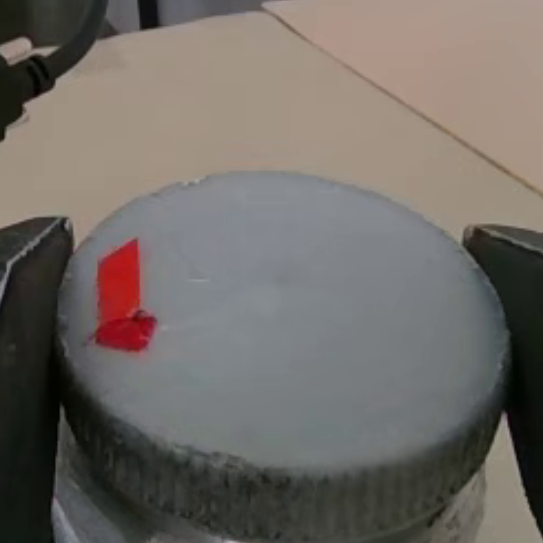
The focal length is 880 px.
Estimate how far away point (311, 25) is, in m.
0.757
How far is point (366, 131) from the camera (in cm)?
55.4
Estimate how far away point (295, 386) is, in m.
0.081
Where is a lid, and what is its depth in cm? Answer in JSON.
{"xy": [271, 333], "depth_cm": 8.5}
